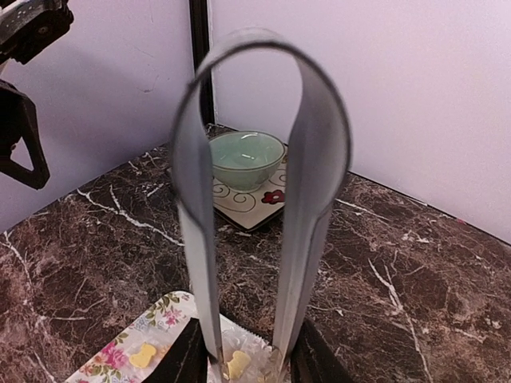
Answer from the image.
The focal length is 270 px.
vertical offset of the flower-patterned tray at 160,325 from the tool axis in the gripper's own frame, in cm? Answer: 13.6 centimeters down.
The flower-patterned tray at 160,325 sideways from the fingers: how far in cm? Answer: 8.7 centimeters to the left.
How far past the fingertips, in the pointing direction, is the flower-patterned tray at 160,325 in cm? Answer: 9.8 centimeters.
